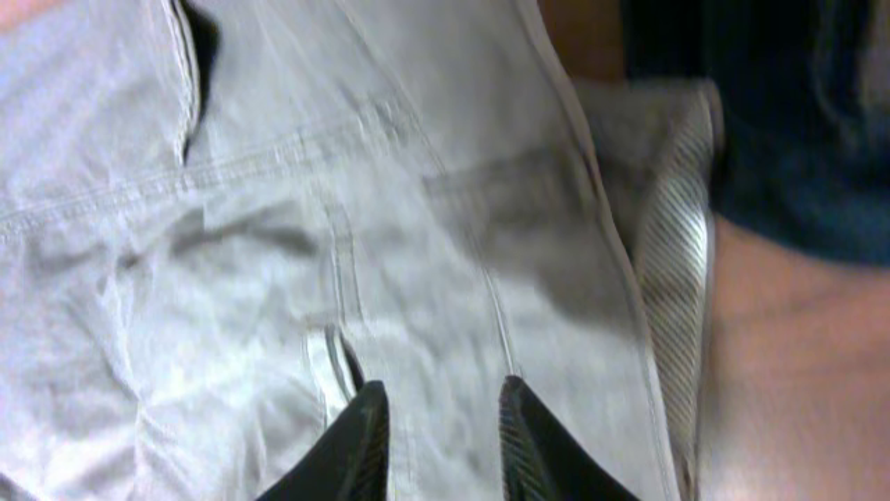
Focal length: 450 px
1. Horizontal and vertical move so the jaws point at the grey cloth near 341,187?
left 3.9 centimetres and up 2.0 centimetres
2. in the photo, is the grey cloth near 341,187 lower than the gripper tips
no
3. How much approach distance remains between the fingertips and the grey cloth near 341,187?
9.9 centimetres
